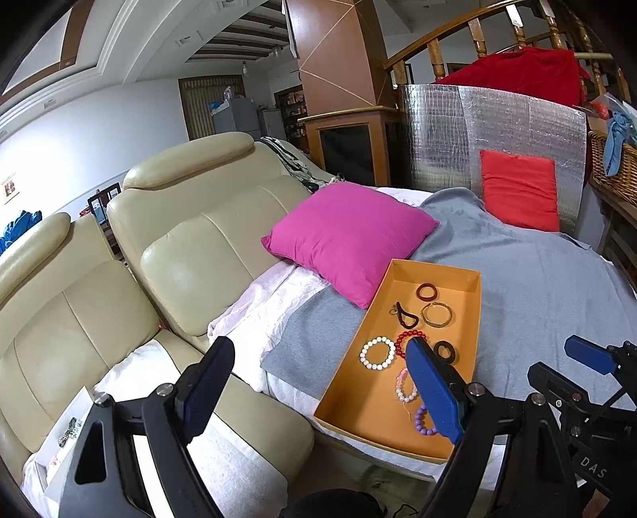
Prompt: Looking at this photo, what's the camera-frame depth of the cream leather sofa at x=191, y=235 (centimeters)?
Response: ~59.9 cm.

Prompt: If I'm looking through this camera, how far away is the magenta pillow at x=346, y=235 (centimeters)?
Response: ~56.1 cm.

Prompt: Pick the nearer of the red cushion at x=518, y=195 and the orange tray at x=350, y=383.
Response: The orange tray.

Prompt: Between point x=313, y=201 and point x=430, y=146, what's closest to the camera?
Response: Point x=313, y=201.

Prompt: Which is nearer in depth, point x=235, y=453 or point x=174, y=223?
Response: Point x=235, y=453.

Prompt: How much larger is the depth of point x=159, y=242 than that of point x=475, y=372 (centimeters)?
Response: ~24.6 cm.

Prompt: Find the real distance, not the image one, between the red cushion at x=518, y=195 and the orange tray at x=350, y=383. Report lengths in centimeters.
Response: ~103.6 cm.

